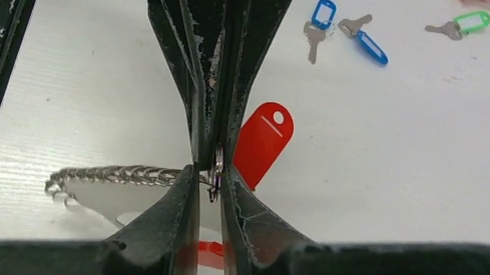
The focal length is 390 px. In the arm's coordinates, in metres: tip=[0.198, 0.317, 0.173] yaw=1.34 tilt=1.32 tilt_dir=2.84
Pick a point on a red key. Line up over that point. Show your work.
Red key: at (261, 141)
Where the gripper would land: (151, 236)
Gap right in the image ≈ 0.026 m
Gap up in the image ≈ 0.020 m
Image right, in the arm's axes = (cos(yaw), sin(yaw)) = (cos(1.34), sin(1.34)) = (0.229, 0.973)
Image up, in the arm's axes = (-sin(yaw), cos(yaw)) = (-0.973, 0.229)
Move = gap right · image right + gap up · image up = 0.026 · (0.229, 0.973) + 0.020 · (-0.973, 0.229) = (-0.014, 0.030) m
Goal = tip + move = (0.198, 0.317) + (-0.014, 0.030) = (0.184, 0.347) m
Length of the move = √((-0.014)² + 0.030²) = 0.033 m
Lined up before the move (within 0.02 m)? 0.033 ≥ 0.02, so no
